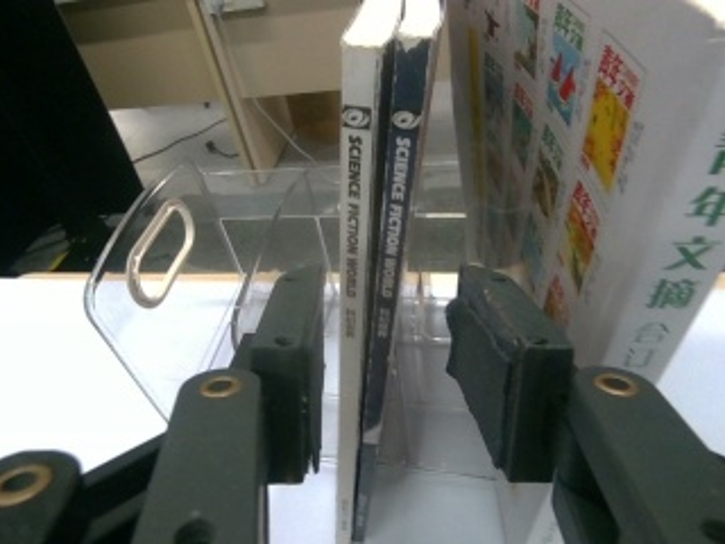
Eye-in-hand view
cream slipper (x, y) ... no cream slipper in view
viewer distance to pixel (1, 89) ... 47 inches
front-most of pixel (105, 128), pixel (155, 234) ... pixel (155, 234)
camera range to the thick white-spined volume at (685, 191) ... 4 inches
